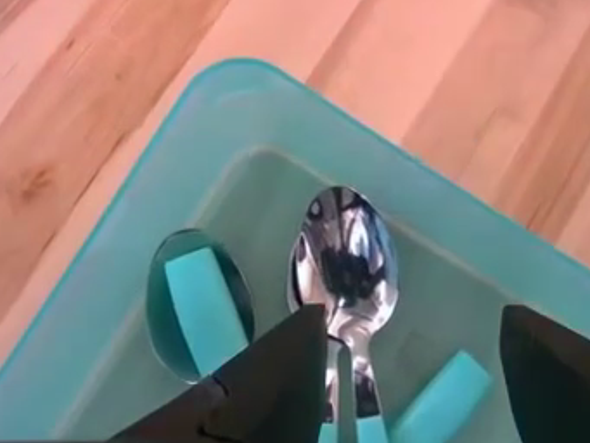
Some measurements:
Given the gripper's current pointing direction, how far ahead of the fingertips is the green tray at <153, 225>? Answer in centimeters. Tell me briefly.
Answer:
Around 10.7 cm to go.
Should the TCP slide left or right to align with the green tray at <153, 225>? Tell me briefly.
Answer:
Left, as far as I can tell.
